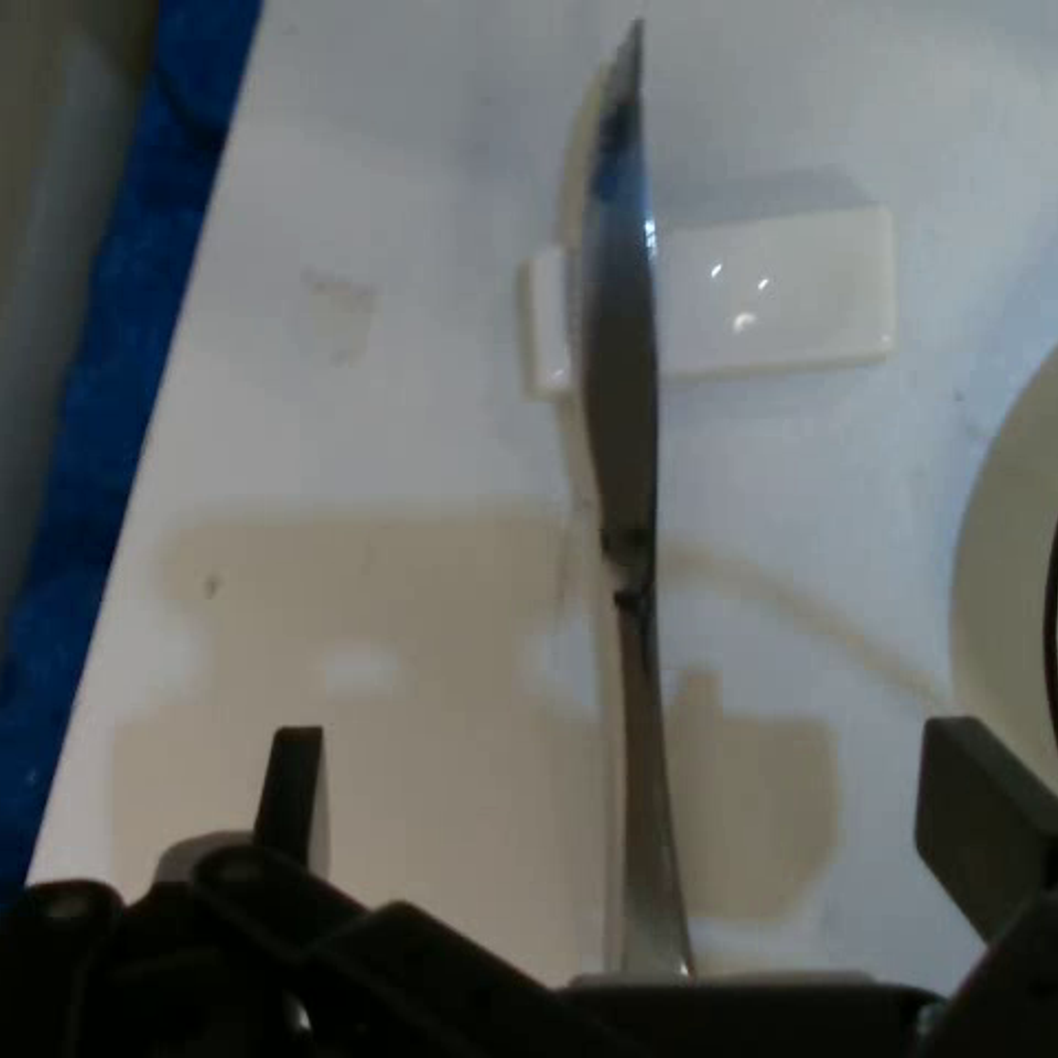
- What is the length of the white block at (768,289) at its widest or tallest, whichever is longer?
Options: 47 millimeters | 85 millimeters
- 47 millimeters
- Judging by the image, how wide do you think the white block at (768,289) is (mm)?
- 31 millimeters
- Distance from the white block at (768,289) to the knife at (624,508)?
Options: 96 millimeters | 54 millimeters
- 54 millimeters
